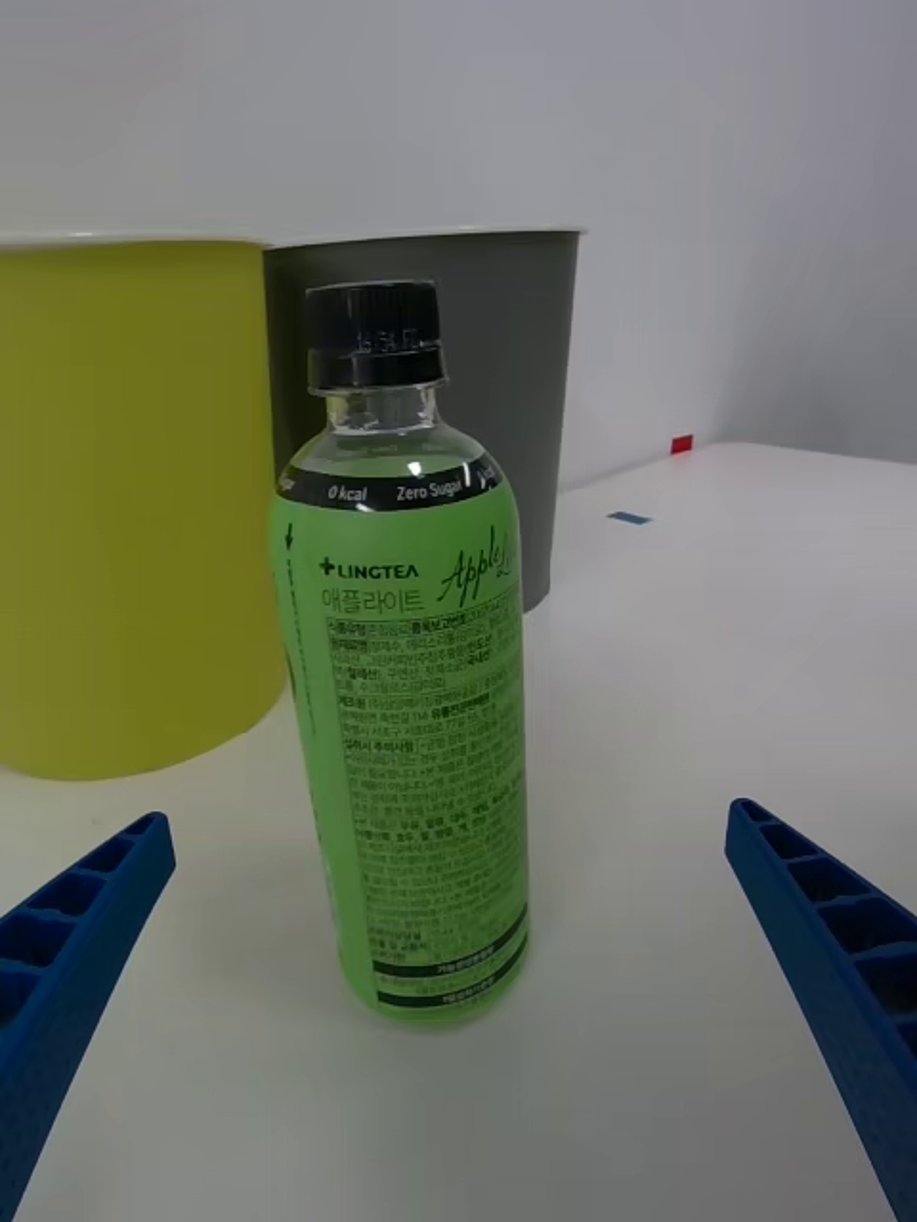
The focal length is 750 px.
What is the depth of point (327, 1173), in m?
0.187
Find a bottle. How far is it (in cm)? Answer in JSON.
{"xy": [396, 566], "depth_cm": 16.3}
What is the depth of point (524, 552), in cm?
47.4
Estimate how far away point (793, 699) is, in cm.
38.4
